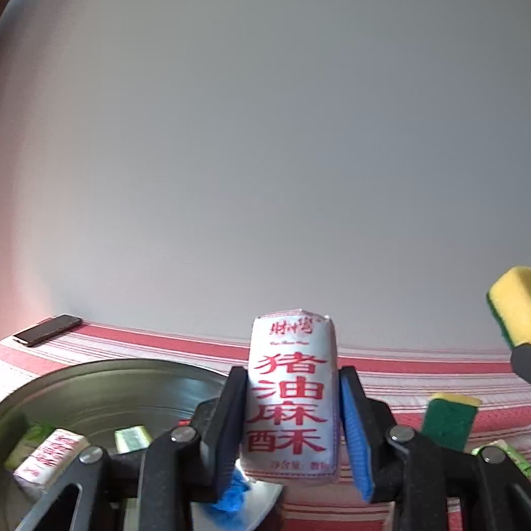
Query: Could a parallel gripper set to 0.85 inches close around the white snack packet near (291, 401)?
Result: No
